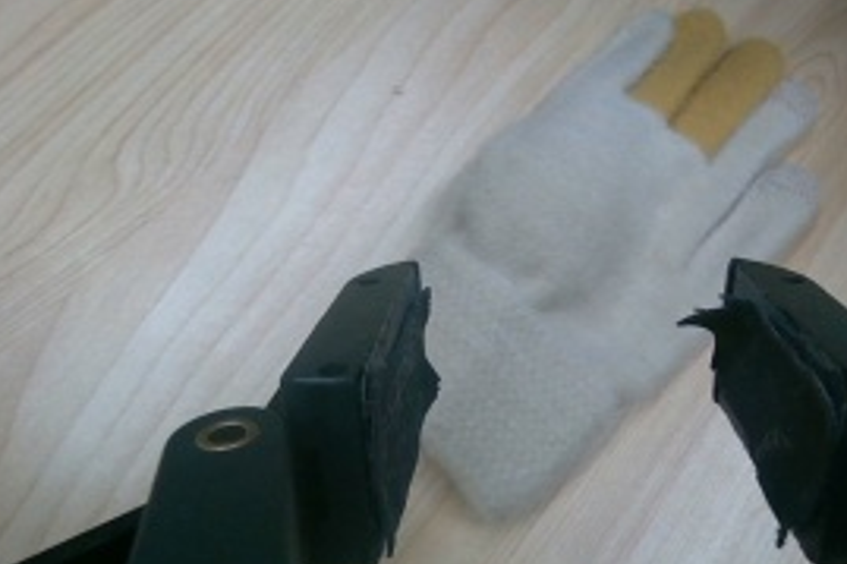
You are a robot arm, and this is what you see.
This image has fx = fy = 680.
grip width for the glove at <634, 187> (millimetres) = 91
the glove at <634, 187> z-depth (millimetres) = 214
